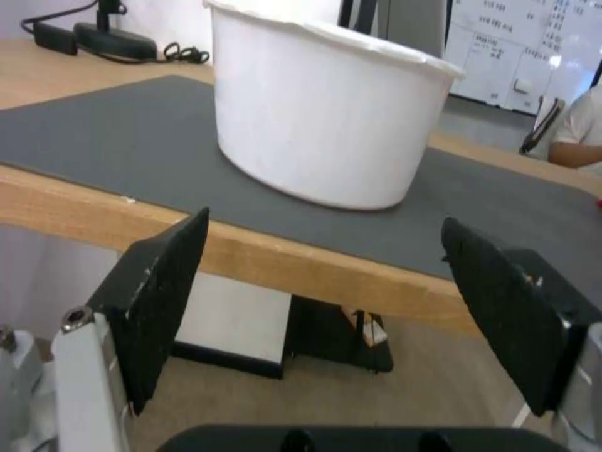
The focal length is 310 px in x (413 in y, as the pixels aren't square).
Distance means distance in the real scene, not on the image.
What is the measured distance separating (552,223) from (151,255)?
0.428 metres

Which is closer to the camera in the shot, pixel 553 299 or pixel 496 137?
pixel 553 299

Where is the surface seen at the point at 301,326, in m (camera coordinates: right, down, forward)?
(0.006, 0.319, 1.286)

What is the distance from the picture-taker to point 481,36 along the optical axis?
264.4cm

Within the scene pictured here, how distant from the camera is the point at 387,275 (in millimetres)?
191

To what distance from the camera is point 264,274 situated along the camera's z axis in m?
0.190

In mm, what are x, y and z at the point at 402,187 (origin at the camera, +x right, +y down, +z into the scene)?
(88, -25, 264)

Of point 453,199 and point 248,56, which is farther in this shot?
point 453,199

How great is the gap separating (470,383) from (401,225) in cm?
137.7

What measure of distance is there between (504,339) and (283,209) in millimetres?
157

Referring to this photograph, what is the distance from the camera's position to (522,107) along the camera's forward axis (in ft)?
9.235

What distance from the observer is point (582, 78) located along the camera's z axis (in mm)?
2744

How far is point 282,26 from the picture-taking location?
18.8 centimetres

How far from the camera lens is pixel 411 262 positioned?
0.209 metres

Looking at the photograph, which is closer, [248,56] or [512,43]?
[248,56]

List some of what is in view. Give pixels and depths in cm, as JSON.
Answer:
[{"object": "bowl", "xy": [327, 113], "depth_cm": 20.9}]

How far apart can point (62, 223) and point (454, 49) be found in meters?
3.132

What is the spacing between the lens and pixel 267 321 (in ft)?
3.562
